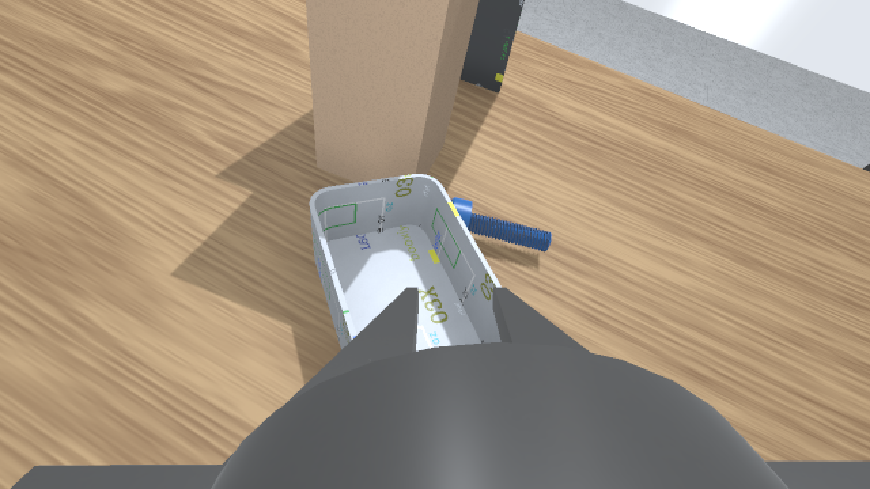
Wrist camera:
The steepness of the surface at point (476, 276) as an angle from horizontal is 90°.
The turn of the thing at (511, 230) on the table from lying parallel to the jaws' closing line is 10°.
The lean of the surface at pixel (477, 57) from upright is 31°.
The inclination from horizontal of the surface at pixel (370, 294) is 0°.
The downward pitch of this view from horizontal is 50°.
